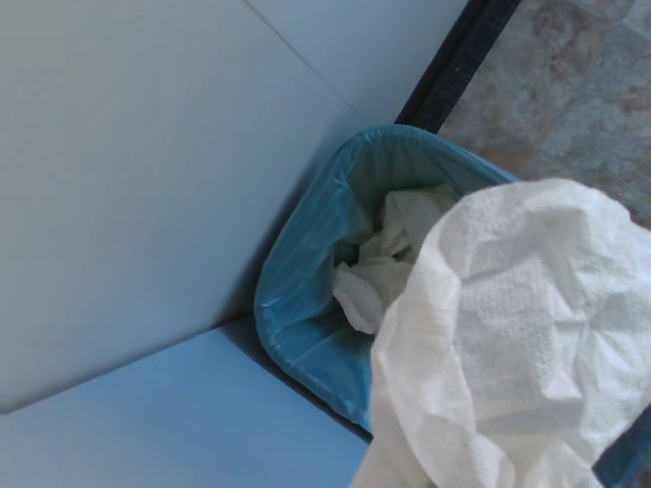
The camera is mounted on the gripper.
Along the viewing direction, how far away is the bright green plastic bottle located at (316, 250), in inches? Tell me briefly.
This photo doesn't show any bright green plastic bottle.
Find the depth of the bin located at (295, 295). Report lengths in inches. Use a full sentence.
The estimated depth of the bin located at (295, 295) from the camera is 23.0 inches.
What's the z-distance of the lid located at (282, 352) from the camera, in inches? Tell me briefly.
This photo doesn't show any lid.
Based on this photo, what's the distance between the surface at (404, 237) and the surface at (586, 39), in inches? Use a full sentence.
The segment joining the surface at (404, 237) and the surface at (586, 39) has a length of 14.8 inches.
